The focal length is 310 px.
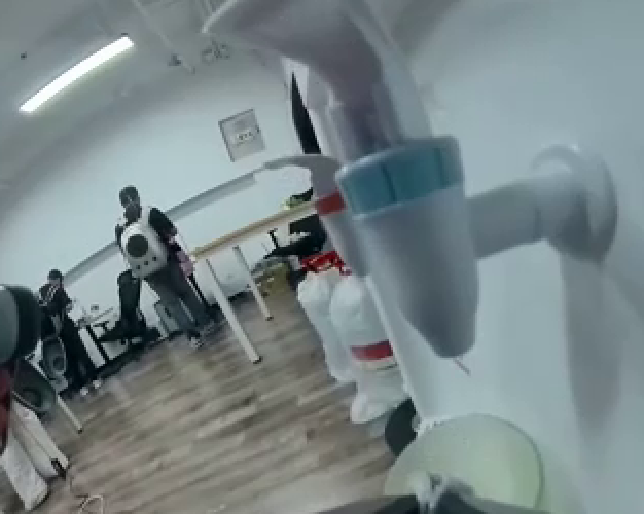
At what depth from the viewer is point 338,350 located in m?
1.262

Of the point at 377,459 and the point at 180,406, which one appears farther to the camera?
the point at 180,406

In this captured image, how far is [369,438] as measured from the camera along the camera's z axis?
91.8 centimetres

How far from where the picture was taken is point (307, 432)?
1.104m

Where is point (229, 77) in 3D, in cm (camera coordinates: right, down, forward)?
(-131.7, -240.7, 425.2)

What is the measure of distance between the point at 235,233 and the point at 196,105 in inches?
127.04

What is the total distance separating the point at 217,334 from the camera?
10.853ft

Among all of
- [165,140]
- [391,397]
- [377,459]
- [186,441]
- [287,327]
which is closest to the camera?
[377,459]

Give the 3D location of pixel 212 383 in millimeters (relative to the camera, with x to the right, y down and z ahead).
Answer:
(-779, 813, 2059)

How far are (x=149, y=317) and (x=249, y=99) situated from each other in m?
3.131

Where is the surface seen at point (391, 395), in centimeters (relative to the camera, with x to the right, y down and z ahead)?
(23.1, 48.7, 100.6)

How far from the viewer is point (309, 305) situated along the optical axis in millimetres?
1285

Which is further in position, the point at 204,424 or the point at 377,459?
the point at 204,424

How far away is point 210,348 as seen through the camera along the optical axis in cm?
291.0

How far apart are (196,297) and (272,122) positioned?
8.205 feet

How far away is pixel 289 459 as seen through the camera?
3.266 ft

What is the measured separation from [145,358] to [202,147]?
9.098 ft

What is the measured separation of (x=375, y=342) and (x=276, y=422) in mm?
649

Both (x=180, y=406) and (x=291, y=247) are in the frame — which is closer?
(x=180, y=406)

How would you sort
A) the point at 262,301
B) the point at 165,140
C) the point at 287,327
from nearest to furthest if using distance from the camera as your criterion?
the point at 287,327 < the point at 262,301 < the point at 165,140

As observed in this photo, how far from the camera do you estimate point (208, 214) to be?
450.1 centimetres

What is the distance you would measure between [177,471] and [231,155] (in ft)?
13.034

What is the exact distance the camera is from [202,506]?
0.927m
